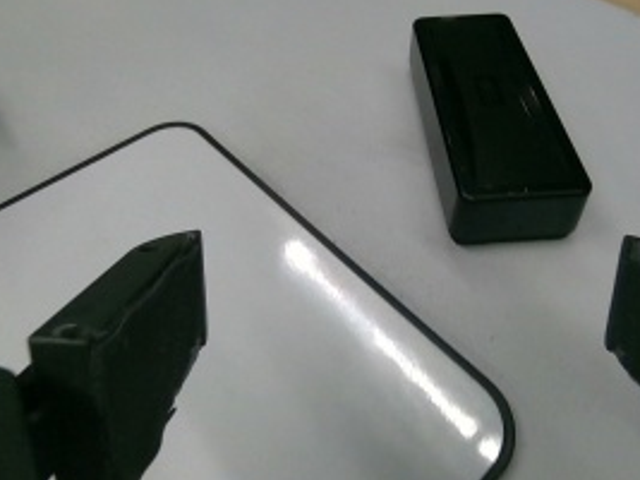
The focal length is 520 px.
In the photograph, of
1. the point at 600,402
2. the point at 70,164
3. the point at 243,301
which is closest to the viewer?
the point at 600,402

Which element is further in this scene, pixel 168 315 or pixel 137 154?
pixel 137 154

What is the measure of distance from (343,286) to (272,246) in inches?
1.33

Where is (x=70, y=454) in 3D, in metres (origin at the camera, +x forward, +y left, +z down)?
(0.067, 0.031, 0.027)

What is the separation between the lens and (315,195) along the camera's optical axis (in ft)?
0.727

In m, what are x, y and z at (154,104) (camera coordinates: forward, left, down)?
(0.270, 0.084, -0.070)

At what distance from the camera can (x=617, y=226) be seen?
0.200 m

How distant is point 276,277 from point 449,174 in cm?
7.5

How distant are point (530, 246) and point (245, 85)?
0.167 m

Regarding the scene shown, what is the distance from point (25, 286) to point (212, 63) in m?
0.154

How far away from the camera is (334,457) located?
0.152m

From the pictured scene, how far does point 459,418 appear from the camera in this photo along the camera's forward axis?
0.156m

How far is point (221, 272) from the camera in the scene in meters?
0.197

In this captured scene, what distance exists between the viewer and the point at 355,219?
0.695 ft

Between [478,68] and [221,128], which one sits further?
[221,128]

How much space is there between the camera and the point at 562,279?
0.187 m

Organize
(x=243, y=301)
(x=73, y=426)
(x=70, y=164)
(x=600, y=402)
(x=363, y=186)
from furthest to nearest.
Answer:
(x=70, y=164), (x=363, y=186), (x=243, y=301), (x=600, y=402), (x=73, y=426)

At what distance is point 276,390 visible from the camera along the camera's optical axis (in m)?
0.167

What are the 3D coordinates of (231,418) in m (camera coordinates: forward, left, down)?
(0.163, 0.027, 0.054)

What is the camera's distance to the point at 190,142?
0.802ft

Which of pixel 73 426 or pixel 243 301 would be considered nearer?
pixel 73 426

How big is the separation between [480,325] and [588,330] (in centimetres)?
3.7

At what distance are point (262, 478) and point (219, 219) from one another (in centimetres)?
10.1
